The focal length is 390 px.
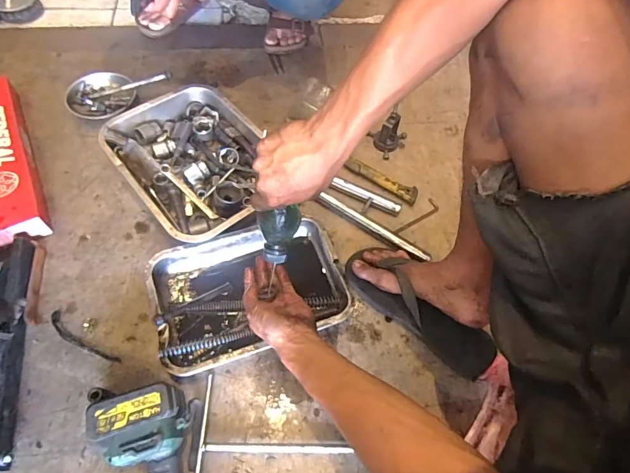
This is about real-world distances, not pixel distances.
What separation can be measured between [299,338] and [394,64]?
0.317 metres

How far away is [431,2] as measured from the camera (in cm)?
28.2

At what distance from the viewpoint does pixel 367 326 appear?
26.44 inches

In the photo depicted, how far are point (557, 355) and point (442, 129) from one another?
67.5 centimetres

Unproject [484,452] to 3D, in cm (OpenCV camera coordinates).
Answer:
(19.9, 25.3, 45.9)

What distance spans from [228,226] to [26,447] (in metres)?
0.420

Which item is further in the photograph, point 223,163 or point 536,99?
point 223,163

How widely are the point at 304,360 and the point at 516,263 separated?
0.245 m

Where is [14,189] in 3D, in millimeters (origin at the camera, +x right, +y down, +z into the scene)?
(-551, -86, 725)

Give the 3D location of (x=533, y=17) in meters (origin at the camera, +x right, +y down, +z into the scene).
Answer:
(0.142, -0.142, 0.256)

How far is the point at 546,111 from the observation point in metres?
0.276

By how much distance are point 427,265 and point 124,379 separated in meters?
0.499

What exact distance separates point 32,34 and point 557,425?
1423 mm

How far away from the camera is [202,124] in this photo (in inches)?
33.61

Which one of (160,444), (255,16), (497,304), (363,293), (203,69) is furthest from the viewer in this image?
(255,16)

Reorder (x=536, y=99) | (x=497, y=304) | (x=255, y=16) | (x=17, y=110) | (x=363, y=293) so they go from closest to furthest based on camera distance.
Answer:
(x=536, y=99) → (x=497, y=304) → (x=363, y=293) → (x=17, y=110) → (x=255, y=16)

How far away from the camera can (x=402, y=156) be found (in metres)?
0.867

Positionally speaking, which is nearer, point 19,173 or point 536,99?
point 536,99

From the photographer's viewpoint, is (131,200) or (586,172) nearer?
(586,172)

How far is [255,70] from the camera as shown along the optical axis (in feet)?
3.338

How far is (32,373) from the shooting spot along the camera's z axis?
23.46 inches

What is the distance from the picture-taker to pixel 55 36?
42.31 inches

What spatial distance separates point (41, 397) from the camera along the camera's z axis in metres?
0.582
